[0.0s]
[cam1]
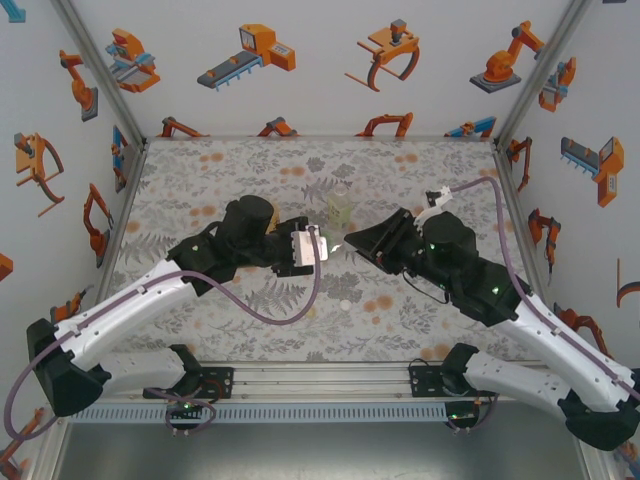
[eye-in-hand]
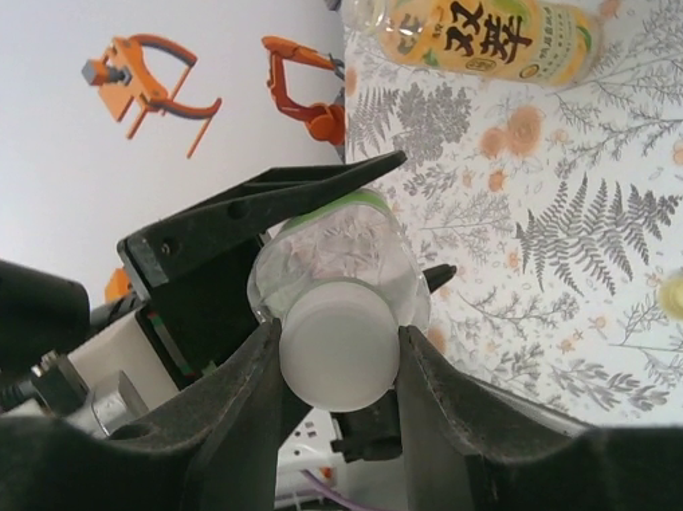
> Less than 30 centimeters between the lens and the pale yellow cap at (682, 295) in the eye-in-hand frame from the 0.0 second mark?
No
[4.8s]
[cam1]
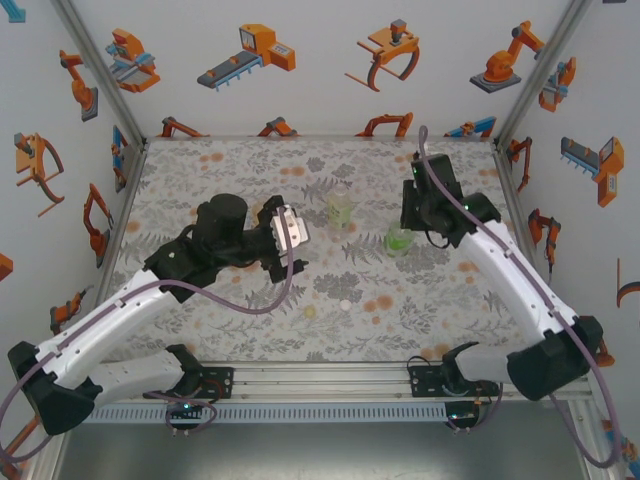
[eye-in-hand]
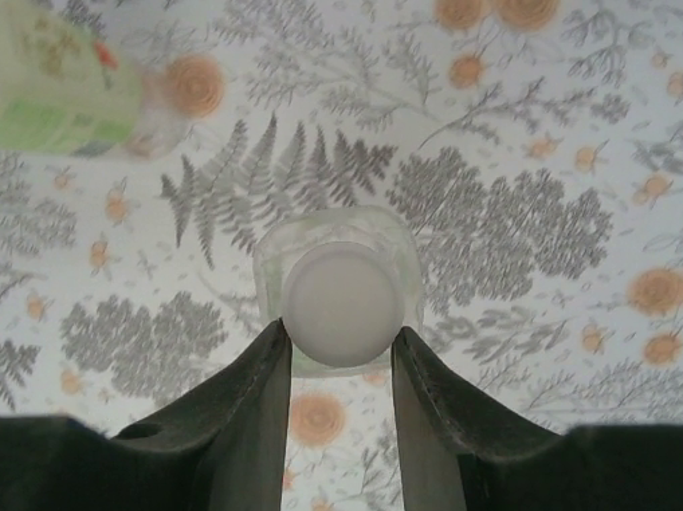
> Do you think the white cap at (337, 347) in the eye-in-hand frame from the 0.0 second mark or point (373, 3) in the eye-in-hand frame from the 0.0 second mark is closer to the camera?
white cap at (337, 347) in the eye-in-hand frame from the 0.0 second mark
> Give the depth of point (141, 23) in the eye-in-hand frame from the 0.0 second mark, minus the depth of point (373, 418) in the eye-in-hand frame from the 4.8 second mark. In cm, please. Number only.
37.8
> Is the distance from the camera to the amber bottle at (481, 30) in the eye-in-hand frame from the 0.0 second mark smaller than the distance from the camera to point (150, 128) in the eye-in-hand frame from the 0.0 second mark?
Yes
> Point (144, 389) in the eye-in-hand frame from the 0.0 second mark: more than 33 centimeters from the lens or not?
No
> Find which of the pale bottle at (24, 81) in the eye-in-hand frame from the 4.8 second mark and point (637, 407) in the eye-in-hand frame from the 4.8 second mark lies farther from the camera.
point (637, 407) in the eye-in-hand frame from the 4.8 second mark
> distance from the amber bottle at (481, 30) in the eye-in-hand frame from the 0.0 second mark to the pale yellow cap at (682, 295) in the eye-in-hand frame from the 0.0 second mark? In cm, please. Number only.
23.3
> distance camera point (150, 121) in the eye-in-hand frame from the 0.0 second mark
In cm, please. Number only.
75.4
